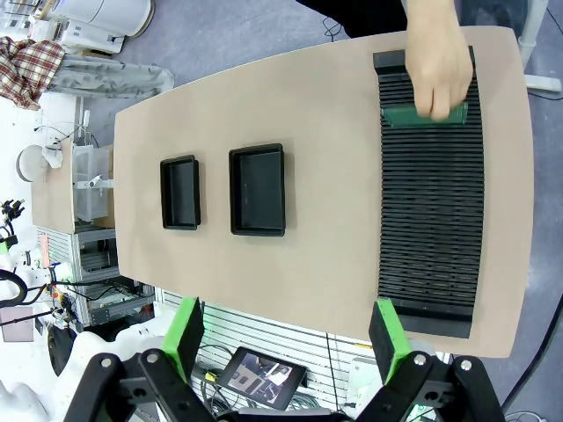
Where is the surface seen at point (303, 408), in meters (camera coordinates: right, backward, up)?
(0.065, -0.826, -0.567)

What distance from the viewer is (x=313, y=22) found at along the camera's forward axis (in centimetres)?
148.0

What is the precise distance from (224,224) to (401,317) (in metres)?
0.46

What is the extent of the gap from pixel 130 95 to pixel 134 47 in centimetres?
87.7

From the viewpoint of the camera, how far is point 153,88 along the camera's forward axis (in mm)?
2057

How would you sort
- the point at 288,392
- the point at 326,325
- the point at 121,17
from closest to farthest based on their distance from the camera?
1. the point at 326,325
2. the point at 288,392
3. the point at 121,17

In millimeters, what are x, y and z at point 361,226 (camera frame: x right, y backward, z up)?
(150, -574, -13)

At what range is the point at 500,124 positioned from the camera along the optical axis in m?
0.42

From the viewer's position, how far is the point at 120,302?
6.706 feet

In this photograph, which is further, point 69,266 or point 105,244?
point 105,244

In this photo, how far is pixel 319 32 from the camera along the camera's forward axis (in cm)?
147.0

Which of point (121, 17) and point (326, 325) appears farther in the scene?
point (121, 17)

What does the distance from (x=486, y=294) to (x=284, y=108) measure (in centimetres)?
53.7

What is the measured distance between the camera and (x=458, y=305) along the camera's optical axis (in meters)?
0.46

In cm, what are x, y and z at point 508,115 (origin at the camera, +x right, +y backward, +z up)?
(37.9, -40.8, 17.3)

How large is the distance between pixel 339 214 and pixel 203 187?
14.47 inches

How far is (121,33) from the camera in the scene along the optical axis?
2.27 metres

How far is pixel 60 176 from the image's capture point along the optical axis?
5.534 feet

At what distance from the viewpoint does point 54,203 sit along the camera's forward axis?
1.78 metres

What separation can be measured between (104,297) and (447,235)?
7.777 ft

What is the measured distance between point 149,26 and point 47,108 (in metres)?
1.53

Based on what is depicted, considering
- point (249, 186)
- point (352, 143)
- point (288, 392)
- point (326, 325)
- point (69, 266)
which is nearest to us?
point (352, 143)

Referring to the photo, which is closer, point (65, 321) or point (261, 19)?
point (261, 19)
